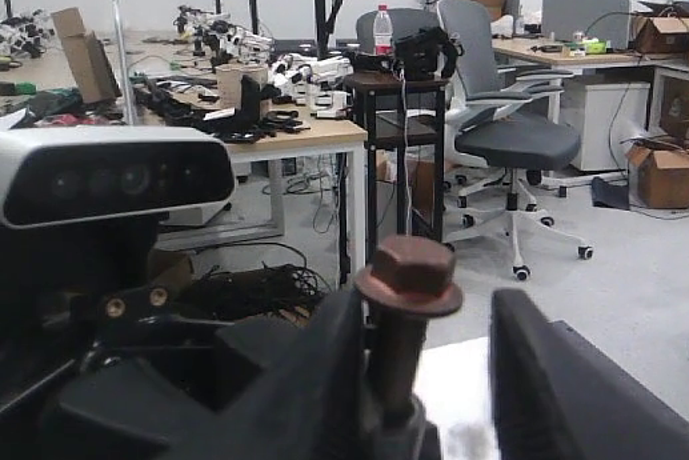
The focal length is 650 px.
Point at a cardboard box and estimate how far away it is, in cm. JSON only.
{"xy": [661, 35], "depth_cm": 339.0}
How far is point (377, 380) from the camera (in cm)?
11.8
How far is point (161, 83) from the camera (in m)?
2.319
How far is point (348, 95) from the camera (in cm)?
204.2
